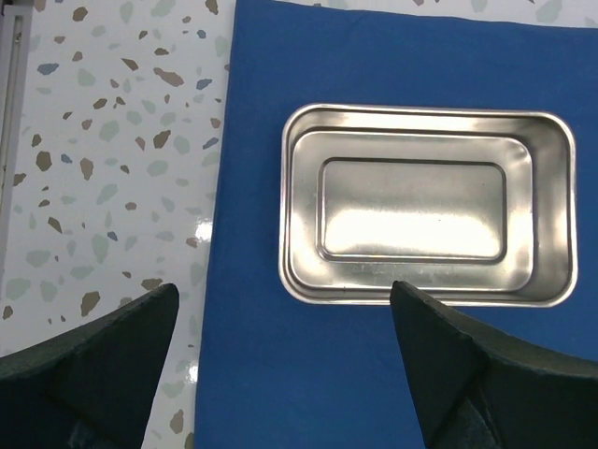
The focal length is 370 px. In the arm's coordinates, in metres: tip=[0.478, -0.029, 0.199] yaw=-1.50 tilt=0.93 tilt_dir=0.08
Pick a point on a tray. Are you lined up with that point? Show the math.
Tray: pixel (428, 204)
Going straight down, the gripper lands at: (295, 273)
Offset right in the picture ≈ 0.121 m
Offset up in the picture ≈ 0.064 m
Picture right, in the arm's axes = (cos(yaw), sin(yaw)) = (cos(-1.50), sin(-1.50)) = (0.071, -0.997)
Picture up, in the arm's axes = (-sin(yaw), cos(yaw)) = (0.997, 0.071)
Move = offset right × picture right + offset up × picture up = 0.121 × (0.071, -0.997) + 0.064 × (0.997, 0.071) = (0.072, -0.116) m
Goal = tip + move = (0.478, -0.029) + (0.072, -0.116) = (0.550, -0.145) m
Distance to move = √(0.072² + (-0.116)²) = 0.137 m
Lined up (within 0.02 m)? 0.137 ≥ 0.02, so no
